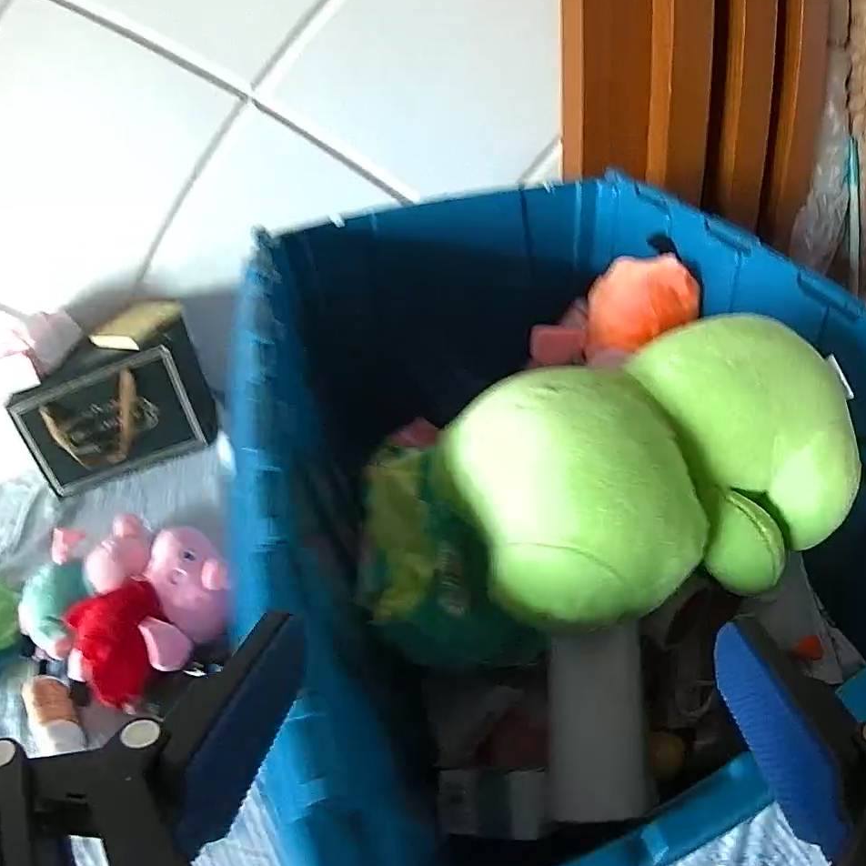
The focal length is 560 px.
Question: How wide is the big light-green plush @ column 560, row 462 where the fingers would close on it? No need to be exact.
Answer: 94 mm.

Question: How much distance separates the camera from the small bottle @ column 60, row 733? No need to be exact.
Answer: 349 mm.

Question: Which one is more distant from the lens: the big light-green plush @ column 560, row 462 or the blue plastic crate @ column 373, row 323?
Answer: The blue plastic crate.

